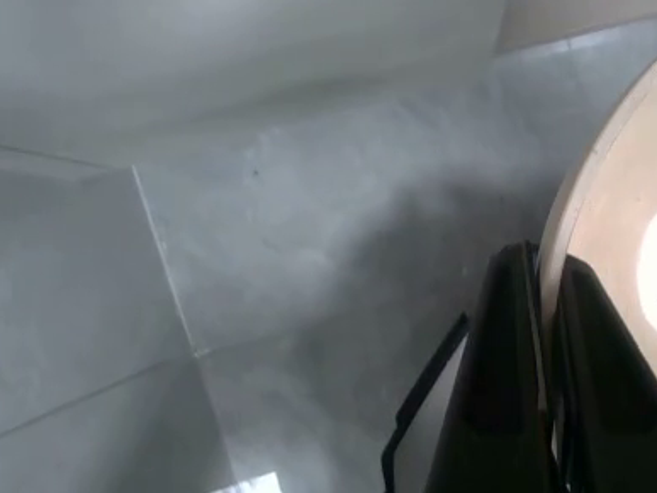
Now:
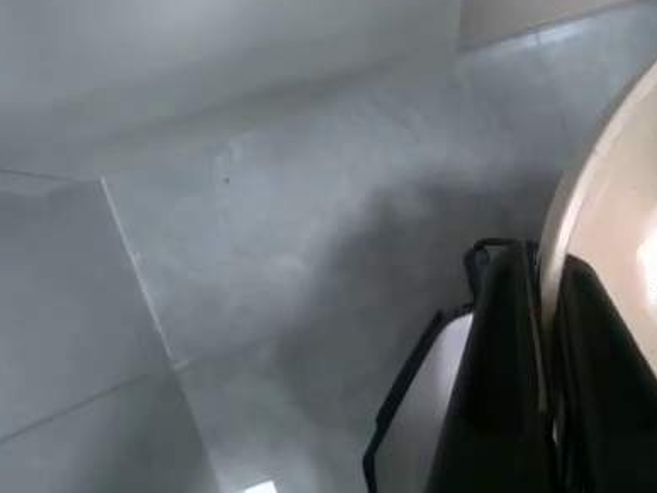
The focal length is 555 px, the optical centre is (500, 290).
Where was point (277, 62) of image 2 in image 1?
[319, 61]
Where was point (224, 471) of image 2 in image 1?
[239, 460]
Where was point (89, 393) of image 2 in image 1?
[114, 378]
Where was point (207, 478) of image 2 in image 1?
[222, 465]
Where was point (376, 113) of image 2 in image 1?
[405, 112]
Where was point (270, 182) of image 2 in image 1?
[297, 177]
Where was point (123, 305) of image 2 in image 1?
[148, 292]
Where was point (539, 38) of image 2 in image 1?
[570, 43]
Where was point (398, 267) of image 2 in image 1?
[419, 266]
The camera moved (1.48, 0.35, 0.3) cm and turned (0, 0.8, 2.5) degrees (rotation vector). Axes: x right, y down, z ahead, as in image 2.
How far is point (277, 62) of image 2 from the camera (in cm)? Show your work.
In image 1: (319, 61)
Lens distortion: small
Corrected for the turn = (319, 61) rotated by (0, -0.8, -2.5) degrees = (301, 68)
Disparity in x = 301 - 277 = 24 px
Pixels from centre = 301 - 500 = -199 px
Depth = (focal length × move right - pixels from centre × move ahead) / disparity = (555 × 1.48 - (-199) × 0.3) / 24 = (821.4 - (-59.7)) / 24 = 881.1 / 24 = 36.7 cm
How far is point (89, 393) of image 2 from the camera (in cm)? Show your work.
In image 1: (114, 378)
Lens distortion: too large to triangulate
Depth ≈ 52.2 cm
